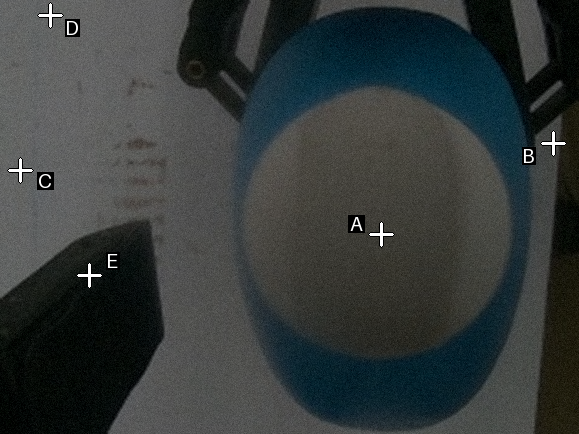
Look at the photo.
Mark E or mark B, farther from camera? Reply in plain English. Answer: Mark B is the farther one.
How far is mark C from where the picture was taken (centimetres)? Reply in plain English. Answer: Depth: 32.4 centimeters.
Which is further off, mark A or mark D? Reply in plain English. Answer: Looks like mark D.
